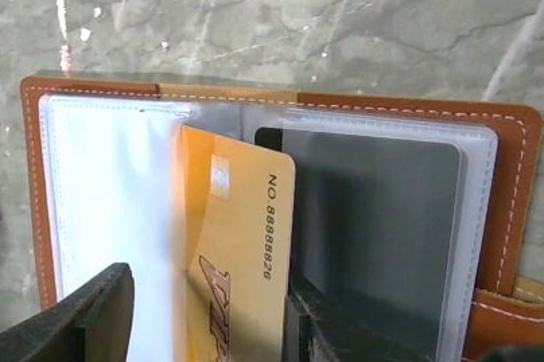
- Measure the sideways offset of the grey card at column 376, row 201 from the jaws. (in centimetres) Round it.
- Right by 4 centimetres
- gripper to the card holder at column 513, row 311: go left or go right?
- Right
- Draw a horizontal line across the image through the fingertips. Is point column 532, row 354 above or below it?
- Below
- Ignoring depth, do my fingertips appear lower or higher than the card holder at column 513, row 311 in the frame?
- Higher
